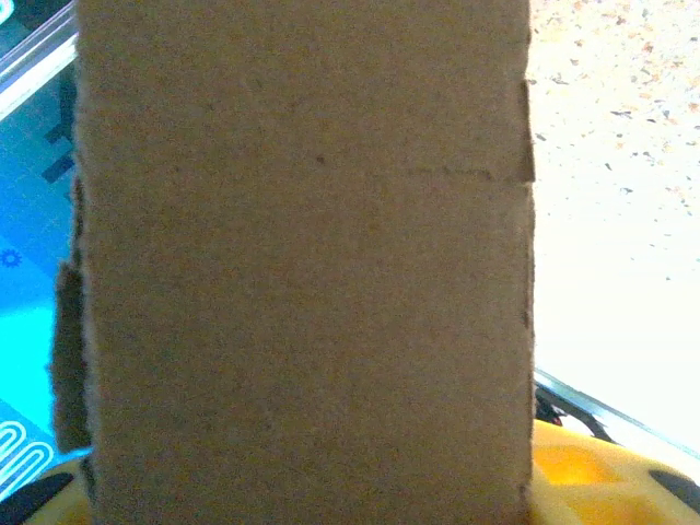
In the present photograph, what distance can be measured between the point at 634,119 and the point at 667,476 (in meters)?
0.114

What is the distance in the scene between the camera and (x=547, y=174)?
7.44 inches

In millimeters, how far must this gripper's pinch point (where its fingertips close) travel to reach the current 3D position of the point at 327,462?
43

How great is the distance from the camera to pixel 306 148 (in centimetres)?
5.3

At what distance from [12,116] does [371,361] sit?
0.809 meters

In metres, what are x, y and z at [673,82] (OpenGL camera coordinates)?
(0.088, 0.050, -0.115)

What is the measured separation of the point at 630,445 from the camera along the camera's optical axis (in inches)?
15.06

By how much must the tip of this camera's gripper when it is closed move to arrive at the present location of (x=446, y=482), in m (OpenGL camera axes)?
(0.011, 0.007, 0.039)

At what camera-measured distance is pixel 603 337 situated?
0.885 ft

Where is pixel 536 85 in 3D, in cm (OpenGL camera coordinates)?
(6.8, 6.6, -15.5)

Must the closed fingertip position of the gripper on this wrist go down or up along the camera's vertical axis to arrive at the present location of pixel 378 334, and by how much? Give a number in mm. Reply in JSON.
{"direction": "up", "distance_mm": 26}

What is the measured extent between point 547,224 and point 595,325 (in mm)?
89

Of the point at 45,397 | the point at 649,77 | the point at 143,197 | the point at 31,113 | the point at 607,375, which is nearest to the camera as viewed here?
the point at 143,197

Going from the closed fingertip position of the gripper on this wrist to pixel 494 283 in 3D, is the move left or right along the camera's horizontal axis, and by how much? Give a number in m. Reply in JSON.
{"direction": "right", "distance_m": 0.017}

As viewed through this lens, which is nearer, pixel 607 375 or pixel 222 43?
pixel 222 43

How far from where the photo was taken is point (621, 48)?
11.9cm

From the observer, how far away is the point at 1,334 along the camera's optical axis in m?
0.663

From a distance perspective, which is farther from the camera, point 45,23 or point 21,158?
point 21,158

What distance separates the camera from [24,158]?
0.644 m

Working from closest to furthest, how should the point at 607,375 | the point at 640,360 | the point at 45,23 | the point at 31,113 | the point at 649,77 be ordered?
the point at 649,77 → the point at 640,360 → the point at 607,375 → the point at 45,23 → the point at 31,113

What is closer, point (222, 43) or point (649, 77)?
point (222, 43)

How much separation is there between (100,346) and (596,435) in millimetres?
495

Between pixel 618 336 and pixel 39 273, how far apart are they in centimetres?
77.0

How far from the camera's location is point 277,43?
2.07 inches

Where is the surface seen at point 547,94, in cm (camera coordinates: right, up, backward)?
(7.1, 6.2, -15.4)

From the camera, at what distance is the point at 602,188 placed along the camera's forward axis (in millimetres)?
168

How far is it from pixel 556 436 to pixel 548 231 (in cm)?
17.4
